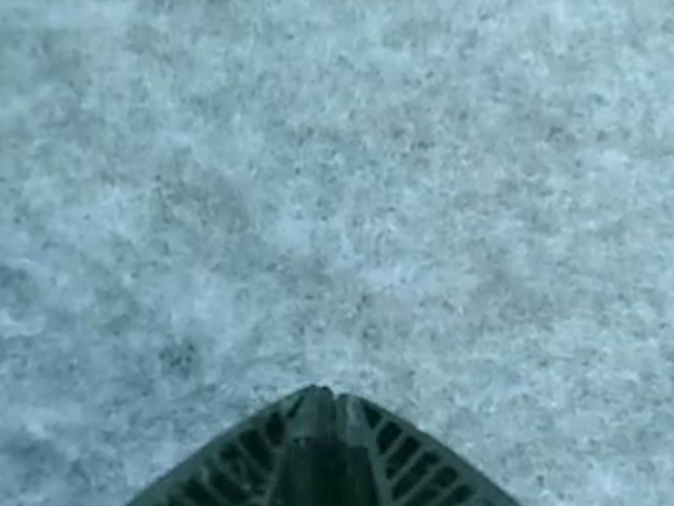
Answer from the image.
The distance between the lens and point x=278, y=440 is 12 centimeters.
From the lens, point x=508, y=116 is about 16 centimeters away.
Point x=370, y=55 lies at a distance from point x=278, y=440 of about 8 centimeters.
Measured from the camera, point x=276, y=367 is 15 centimeters away.
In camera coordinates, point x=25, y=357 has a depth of 14 centimeters.
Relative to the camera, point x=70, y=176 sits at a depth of 15 centimeters.
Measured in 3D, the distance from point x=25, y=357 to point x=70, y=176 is 3 centimeters.
